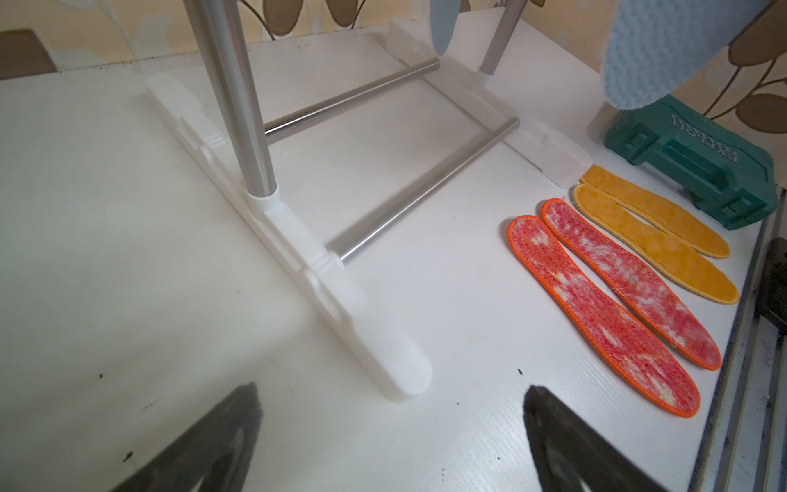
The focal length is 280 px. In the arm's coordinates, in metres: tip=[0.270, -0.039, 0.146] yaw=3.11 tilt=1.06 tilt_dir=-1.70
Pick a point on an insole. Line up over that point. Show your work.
Insole: at (624, 342)
Spot straight below the gripper: (360, 420)
Error right in the image ≈ 0.272 m
Error up in the image ≈ 0.067 m
Image right, in the arm's axes = (cos(yaw), sin(yaw)) = (cos(3.11), sin(3.11)) = (-1.000, 0.032)
Image up, in the arm's axes = (-sin(yaw), cos(yaw)) = (-0.032, -1.000)
Move = error right × image right + error up × image up = 0.272 × (-1.000, 0.032) + 0.067 × (-0.032, -1.000) = (-0.274, -0.058) m
Goal = tip + move = (0.270, -0.039) + (-0.274, -0.058) = (-0.004, -0.097) m
Length of the move = √((-0.274)² + (-0.058)²) = 0.280 m
Lined up to begin with (within 0.02 m)? 0.280 ≥ 0.02, so no
